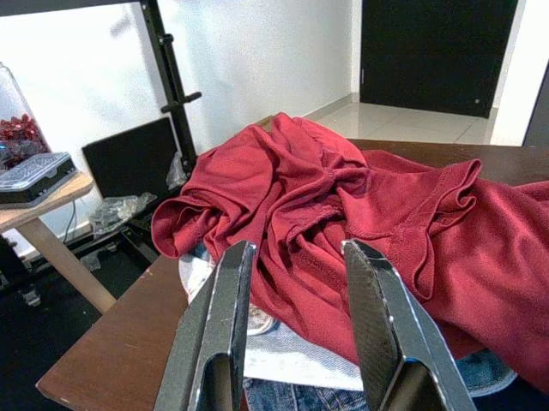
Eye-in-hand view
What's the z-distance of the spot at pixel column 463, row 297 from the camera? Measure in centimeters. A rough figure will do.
19 centimeters.

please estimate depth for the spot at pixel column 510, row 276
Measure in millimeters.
189 millimeters.

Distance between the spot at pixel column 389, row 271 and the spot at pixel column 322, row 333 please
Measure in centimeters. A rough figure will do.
14 centimeters.

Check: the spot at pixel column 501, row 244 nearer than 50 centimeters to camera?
Yes.

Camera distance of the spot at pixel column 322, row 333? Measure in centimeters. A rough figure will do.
22 centimeters.

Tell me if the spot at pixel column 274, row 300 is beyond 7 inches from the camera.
Yes.

